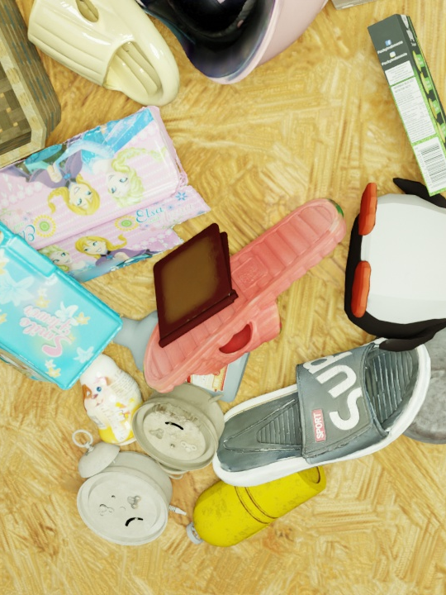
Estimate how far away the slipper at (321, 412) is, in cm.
74.2
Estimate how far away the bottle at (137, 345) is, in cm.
80.1
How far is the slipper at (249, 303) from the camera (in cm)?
73.4
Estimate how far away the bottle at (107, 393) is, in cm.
82.0
